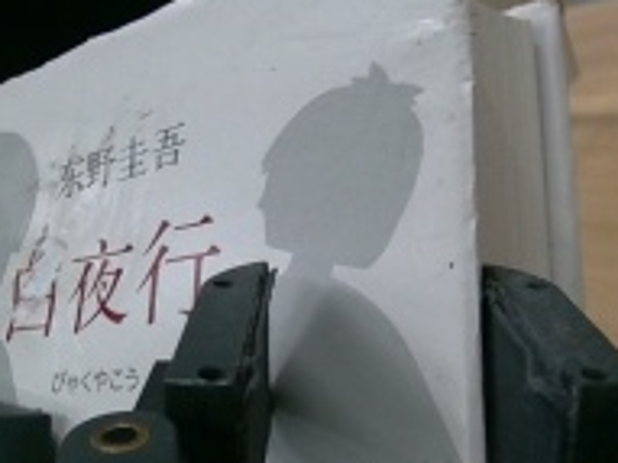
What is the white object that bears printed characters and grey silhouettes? A book
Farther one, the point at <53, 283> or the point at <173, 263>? point at <53, 283>
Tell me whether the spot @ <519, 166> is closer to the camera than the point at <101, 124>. Yes.
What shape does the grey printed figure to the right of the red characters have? It has the shape of a person's head and upper body seen in profile.
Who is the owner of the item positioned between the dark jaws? The photo does not show who owns it, so I cannot tell.
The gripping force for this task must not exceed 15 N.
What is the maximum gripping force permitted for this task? 15 N
